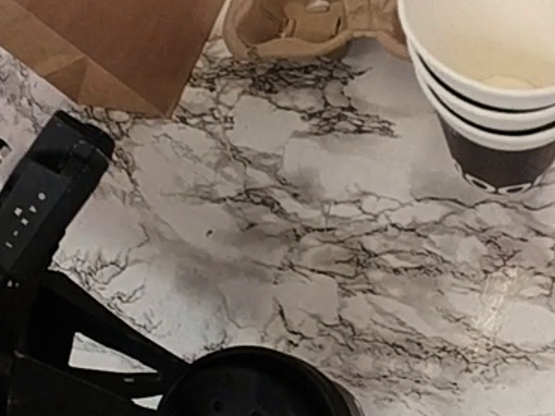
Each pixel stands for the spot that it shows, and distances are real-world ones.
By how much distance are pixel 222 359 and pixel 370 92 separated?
22.2cm

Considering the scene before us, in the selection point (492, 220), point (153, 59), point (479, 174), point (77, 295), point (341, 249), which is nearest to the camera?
point (77, 295)

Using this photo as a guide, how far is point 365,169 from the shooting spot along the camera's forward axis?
0.333 meters

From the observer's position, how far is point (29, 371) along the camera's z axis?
15.4 cm

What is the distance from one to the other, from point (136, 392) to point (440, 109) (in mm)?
186

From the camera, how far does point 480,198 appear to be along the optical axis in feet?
0.983

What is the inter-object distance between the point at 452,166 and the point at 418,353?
0.383 feet

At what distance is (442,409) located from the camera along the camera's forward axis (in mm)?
269

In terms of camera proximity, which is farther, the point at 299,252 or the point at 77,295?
the point at 299,252

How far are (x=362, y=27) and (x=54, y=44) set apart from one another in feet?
0.688

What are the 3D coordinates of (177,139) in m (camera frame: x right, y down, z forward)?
(-0.078, -0.053, 0.396)

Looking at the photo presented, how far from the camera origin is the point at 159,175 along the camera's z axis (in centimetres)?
39.1

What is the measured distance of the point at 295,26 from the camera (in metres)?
0.388

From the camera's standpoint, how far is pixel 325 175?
34.1 centimetres

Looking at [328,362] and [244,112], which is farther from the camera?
[244,112]

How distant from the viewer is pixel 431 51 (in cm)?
19.9

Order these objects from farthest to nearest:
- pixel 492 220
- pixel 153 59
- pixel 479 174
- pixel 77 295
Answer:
1. pixel 153 59
2. pixel 492 220
3. pixel 479 174
4. pixel 77 295

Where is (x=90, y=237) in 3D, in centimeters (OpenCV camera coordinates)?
(-15.1, 2.3, 39.8)

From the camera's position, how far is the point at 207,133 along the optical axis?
0.388m

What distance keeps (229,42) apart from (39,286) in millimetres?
225

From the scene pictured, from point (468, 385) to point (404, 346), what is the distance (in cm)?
4.5

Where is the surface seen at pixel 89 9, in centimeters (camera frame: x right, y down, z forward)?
(-12.5, -13.4, 31.3)

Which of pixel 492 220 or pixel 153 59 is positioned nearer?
pixel 492 220
